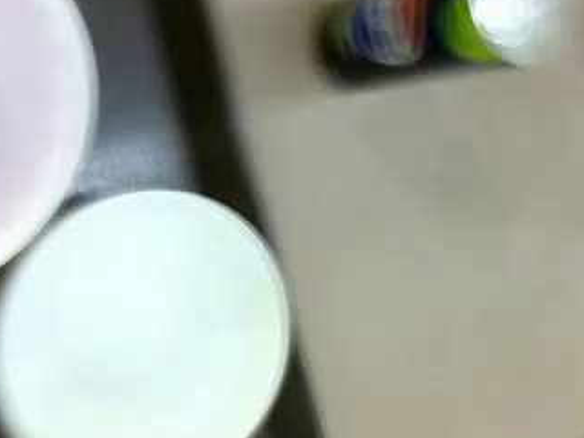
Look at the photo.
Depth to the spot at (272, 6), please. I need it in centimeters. approx. 33.1cm
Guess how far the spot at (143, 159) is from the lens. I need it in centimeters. approx. 28.7cm
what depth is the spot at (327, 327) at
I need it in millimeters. approx. 354mm
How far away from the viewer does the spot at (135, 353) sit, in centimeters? approx. 27.9cm
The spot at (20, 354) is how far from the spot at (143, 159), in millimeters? approx. 100mm
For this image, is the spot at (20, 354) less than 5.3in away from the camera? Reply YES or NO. NO
